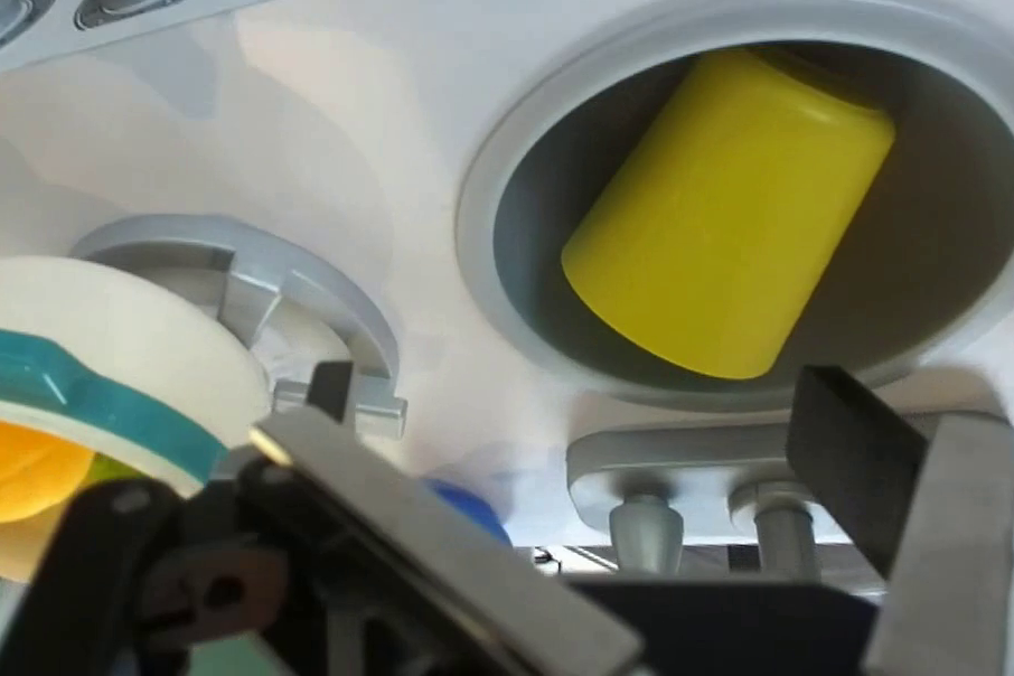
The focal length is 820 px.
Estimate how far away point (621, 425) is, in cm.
31.0
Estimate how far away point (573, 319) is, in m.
0.276
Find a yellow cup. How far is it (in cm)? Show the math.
Position in the image: (732, 217)
Edge pixels: (642, 350), (810, 68)
Apparent size = sqrt((810 - 642)^2 + (350 - 68)^2) = 328 px
Actual size ≈ 9.4 cm
Distance from the camera = focal length * actual size / apparent size = 820 * 9.4 / 328 = 23.5 cm
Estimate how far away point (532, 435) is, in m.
0.326
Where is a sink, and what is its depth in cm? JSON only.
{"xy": [478, 219], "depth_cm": 24.2}
